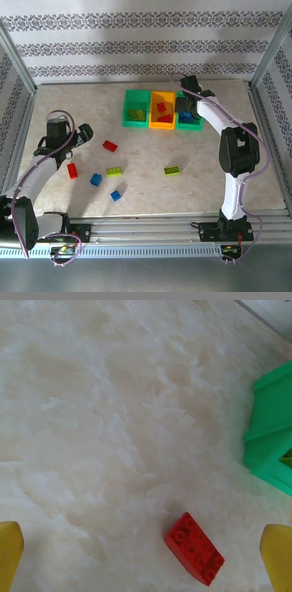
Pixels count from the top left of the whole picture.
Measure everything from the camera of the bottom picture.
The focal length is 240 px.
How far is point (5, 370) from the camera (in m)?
0.21
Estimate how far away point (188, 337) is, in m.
0.32
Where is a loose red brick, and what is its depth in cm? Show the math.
Pixel: (194, 547)
Opposite edges: (174, 525), (215, 577)
Size in pixels = sqrt((215 - 174)**2 + (577 - 525)**2) = 66 px
Actual size ~ 6.2 cm
Distance from the camera = focal length * actual size / size in pixels = 240 * 6.2 / 66 = 22.5 cm
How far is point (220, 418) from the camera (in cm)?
31.1
